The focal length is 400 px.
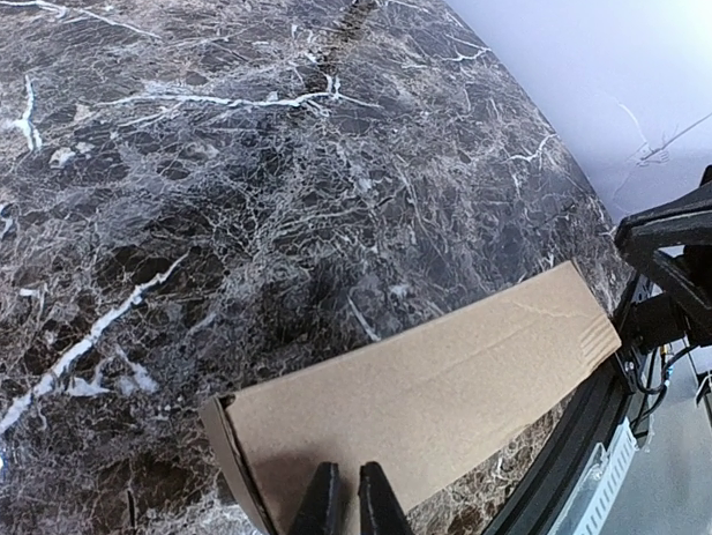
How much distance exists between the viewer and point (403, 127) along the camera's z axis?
332 mm

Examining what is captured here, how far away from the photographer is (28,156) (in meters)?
0.166

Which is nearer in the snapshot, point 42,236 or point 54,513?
point 54,513

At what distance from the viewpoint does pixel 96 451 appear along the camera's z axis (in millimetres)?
137

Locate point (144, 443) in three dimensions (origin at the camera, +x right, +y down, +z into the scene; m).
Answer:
(-0.095, 0.080, 0.150)

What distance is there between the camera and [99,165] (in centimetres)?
18.7

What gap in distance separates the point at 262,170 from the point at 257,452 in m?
0.188

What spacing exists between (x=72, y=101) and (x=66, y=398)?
0.589 ft

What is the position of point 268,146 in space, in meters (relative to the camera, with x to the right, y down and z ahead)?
(-0.058, -0.081, 0.251)

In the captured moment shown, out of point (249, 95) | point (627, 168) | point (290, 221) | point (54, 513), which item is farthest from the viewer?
point (627, 168)

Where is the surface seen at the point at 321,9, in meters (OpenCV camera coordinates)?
(-0.035, -0.275, 0.361)

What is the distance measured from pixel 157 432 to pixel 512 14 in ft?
2.410

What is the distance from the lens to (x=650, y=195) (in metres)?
0.532

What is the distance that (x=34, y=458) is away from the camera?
12.0cm

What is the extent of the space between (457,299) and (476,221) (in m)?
0.085

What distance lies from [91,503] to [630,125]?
75.3 centimetres

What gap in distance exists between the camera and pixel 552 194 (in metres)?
0.431

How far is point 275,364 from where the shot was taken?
197 millimetres

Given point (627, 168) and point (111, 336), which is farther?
point (627, 168)

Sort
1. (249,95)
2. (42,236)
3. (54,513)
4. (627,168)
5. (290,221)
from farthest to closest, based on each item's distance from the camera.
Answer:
(627,168) → (249,95) → (290,221) → (42,236) → (54,513)

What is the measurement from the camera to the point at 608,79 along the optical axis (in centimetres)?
49.6

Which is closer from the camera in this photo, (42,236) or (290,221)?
(42,236)

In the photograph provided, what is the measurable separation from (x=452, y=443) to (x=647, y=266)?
12.0 cm
